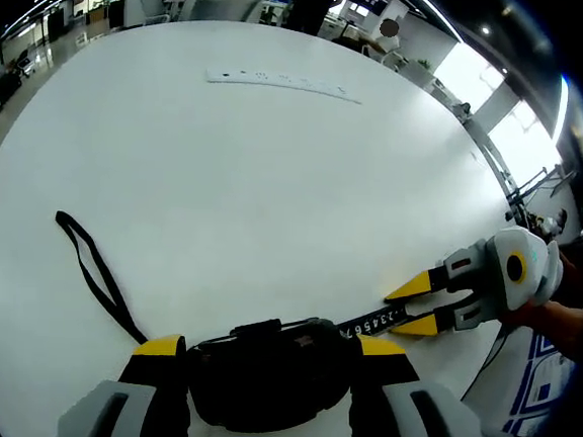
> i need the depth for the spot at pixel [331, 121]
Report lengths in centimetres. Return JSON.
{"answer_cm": 28.8}
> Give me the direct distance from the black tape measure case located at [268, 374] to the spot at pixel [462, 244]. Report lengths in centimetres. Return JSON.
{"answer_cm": 36.5}
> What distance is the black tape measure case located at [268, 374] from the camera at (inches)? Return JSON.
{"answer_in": 2.8}
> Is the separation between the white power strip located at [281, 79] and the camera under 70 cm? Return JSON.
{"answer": true}
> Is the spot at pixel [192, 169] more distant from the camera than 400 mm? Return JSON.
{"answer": false}
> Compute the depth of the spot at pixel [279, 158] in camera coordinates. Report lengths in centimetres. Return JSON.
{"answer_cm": 22.2}
